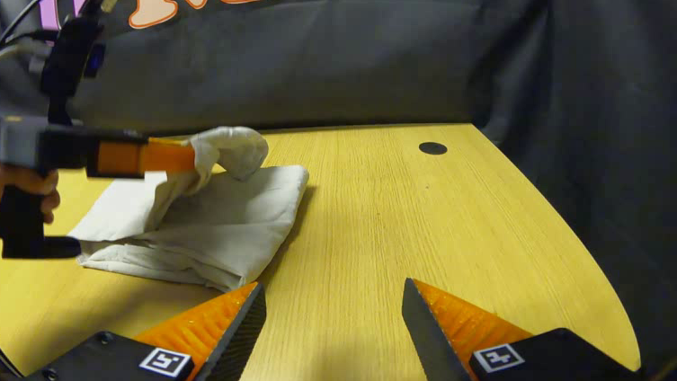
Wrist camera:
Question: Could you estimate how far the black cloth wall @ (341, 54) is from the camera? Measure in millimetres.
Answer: Roughly 501 mm from the viewpoint.

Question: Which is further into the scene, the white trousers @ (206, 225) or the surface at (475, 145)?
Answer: The surface at (475, 145) is deeper.

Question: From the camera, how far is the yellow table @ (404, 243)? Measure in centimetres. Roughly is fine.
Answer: About 32 cm from the camera.

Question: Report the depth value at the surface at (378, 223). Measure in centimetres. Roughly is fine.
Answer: Looks like 35 cm.

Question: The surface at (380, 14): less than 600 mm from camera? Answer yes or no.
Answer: yes

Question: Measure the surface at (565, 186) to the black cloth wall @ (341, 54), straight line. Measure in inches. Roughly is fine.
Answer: Somewhere around 26 in.

